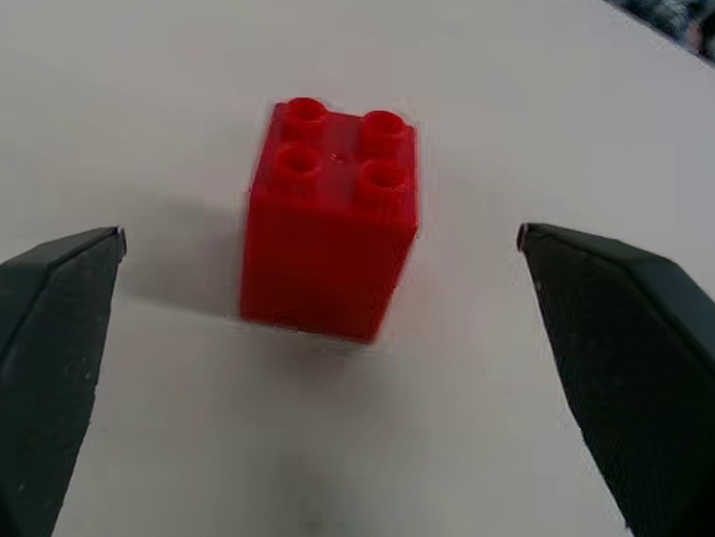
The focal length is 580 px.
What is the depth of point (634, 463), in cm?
6.9
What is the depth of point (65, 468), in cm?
7.4
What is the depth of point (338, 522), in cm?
10.2
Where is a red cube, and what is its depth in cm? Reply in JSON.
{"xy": [333, 222], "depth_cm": 10.7}
